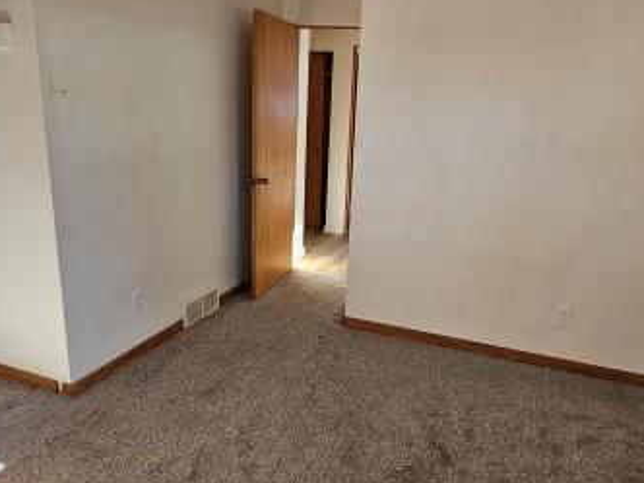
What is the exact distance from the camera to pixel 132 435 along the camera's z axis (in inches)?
90.2

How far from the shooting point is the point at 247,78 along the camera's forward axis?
3663mm

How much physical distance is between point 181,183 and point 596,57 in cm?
250

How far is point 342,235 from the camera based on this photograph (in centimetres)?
581

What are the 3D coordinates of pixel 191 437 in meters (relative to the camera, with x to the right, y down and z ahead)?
(-0.58, 0.88, 2.28)

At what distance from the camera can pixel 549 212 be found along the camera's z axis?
8.95 feet

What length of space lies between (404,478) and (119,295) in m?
1.76

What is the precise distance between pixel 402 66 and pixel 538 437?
6.93ft

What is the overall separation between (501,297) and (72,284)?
2375mm

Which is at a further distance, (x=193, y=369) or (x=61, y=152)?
(x=193, y=369)

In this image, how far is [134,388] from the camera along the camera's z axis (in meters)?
2.65

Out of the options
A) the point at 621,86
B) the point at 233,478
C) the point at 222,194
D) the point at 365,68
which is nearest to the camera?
the point at 233,478

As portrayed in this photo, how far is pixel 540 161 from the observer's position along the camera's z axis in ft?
8.83

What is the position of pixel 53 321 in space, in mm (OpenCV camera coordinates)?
(-1307, 384, 2500)

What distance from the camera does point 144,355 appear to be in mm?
2971

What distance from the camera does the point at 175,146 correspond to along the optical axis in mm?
3019

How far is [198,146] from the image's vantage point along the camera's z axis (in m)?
3.24

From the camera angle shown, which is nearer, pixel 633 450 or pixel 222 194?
pixel 633 450

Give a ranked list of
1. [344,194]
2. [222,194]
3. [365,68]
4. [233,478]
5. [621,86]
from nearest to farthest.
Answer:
[233,478]
[621,86]
[365,68]
[222,194]
[344,194]

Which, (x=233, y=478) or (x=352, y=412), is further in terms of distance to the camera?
(x=352, y=412)

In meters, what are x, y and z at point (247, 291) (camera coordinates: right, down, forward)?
(-0.58, 0.40, 4.00)

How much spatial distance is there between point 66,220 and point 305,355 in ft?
4.92

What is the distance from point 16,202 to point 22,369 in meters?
0.90
